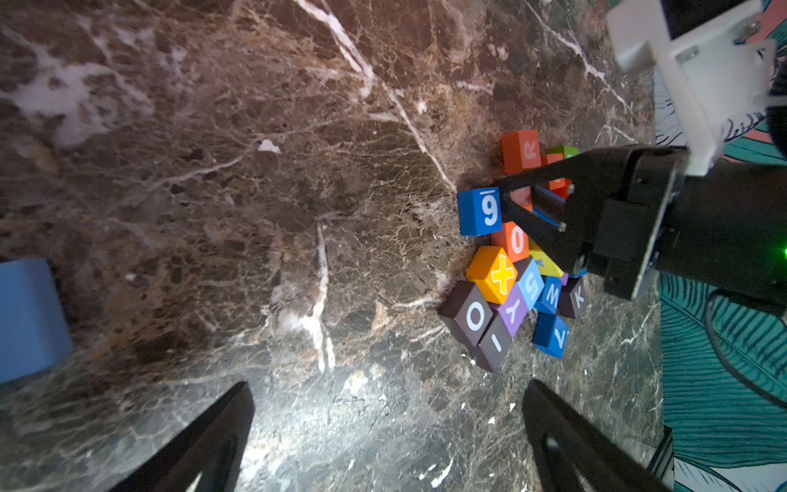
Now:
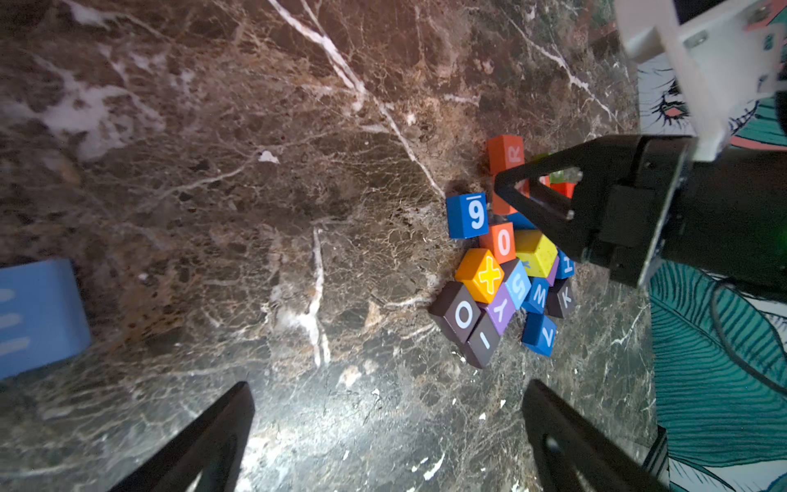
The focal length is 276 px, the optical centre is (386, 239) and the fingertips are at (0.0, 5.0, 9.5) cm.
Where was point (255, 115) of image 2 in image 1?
[254, 99]
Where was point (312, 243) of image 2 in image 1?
[315, 240]
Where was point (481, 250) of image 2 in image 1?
[494, 248]
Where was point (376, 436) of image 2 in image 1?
[382, 444]
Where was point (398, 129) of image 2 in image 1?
[408, 118]
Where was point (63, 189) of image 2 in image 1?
[38, 179]
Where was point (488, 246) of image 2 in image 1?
[501, 244]
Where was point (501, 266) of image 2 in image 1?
[514, 265]
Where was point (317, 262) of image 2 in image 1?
[321, 260]
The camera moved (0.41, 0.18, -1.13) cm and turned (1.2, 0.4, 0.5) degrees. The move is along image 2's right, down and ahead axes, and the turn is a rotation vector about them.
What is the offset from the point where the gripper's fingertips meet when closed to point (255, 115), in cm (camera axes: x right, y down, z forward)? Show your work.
In image 1: (254, 99)
Lens distortion: small
Without the rotation = (254, 99) rotated by (-1.2, -0.4, -0.5) degrees = (252, 107)
Disparity in y = 107 - 115 = -8 px, too small to triangulate
Depth by eye ≈ 13.5 cm
Right of the camera ≈ -6.4 cm
Down from the camera ≈ -5.7 cm
From the fingertips = (right, down, depth) - fingertips = (-6.4, -5.7, 13.5) - (0.0, 5.0, 9.5) = (-6.4, -10.7, 4.0) cm
Is that point where the fingertips would close? no
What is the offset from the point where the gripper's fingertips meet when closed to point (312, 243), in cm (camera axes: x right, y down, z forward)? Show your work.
In image 1: (315, 240)
Lens distortion: small
Without the rotation = (315, 240) rotated by (-1.2, -0.4, -0.5) degrees = (313, 246)
Disparity in y = 246 - 243 = 3 px, too small to triangulate
Depth by eye ≈ 15.0 cm
Right of the camera = (x - centre x) * depth / focal length = (312 - 386) * 15.0 / 276 = -4.0 cm
Down from the camera = (y - centre y) * depth / focal length = (243 - 239) * 15.0 / 276 = 0.2 cm
From the fingertips = (right, down, depth) - fingertips = (-4.0, 0.2, 15.0) - (0.0, 5.0, 9.5) = (-4.0, -4.8, 5.5) cm
Is that point where the fingertips would close? no
